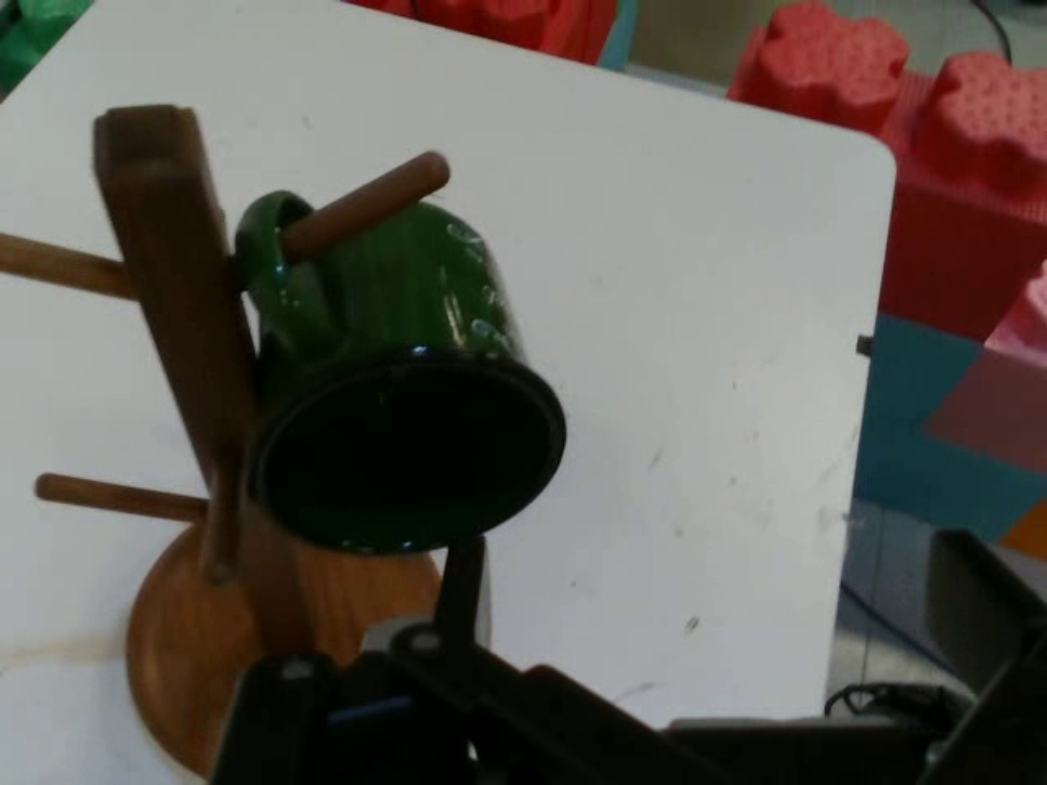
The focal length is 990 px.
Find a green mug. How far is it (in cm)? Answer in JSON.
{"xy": [409, 434], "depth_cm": 32.3}
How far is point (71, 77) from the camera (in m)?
0.706
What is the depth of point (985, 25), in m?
1.789
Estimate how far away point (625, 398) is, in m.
0.582
